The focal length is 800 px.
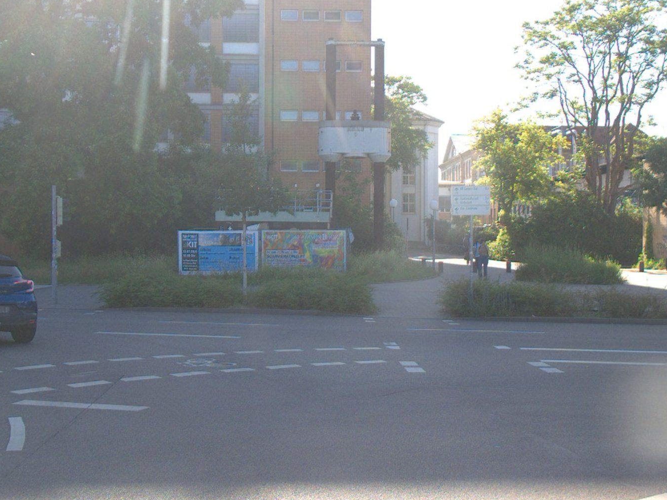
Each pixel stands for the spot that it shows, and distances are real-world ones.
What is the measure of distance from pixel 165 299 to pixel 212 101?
3972cm

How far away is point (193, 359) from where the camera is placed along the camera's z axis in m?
12.1

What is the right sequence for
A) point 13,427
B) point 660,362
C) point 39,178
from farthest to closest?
point 39,178 > point 660,362 > point 13,427

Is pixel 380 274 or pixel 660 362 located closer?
pixel 660 362

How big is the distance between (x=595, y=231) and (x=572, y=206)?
2.05m

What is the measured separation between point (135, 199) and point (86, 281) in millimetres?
4617

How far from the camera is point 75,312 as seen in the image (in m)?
21.9

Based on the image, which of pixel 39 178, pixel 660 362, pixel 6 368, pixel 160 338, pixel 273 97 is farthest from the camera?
pixel 273 97

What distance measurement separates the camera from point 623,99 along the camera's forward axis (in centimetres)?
5148

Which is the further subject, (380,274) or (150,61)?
(150,61)

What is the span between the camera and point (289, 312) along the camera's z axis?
21921 millimetres

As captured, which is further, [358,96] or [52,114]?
[358,96]

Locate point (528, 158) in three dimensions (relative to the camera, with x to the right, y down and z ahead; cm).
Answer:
(1376, -617, 5698)

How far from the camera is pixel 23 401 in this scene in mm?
8582

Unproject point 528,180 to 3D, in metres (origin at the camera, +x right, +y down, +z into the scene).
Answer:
(13.80, -4.73, 57.08)

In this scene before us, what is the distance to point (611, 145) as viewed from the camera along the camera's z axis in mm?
53902

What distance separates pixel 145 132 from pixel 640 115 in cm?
3260

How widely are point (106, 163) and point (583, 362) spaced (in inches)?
1010

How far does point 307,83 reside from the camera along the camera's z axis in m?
60.6

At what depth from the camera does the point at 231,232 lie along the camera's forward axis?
106 ft

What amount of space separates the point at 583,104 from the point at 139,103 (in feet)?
102

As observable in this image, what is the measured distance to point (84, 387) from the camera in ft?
31.6

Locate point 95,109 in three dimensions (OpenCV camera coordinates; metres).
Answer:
(-12.39, -6.98, 41.62)
